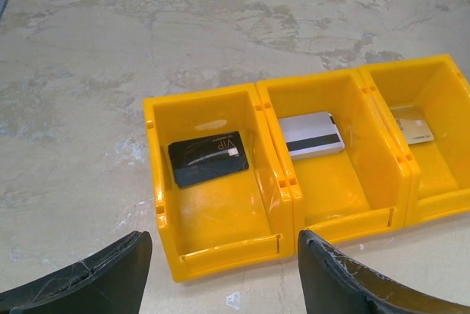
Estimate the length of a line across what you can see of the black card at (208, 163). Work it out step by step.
Physical size ≈ 5.5 cm
Endpoints: (202, 137), (213, 179)
Size in the image = √((213 - 202)² + (179 - 137)²) = 43 px
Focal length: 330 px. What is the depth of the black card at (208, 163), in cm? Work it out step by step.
Distance = focal length × physical size / size in the image = 330 × 5.5 / 43 = 42.2 cm
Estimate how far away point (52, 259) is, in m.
0.336
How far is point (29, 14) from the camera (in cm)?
48.7
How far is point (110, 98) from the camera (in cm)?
42.7
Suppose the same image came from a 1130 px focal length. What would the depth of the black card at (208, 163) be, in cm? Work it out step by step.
Distance = focal length × physical size / size in the image = 1130 × 5.5 / 43 = 144.5 cm
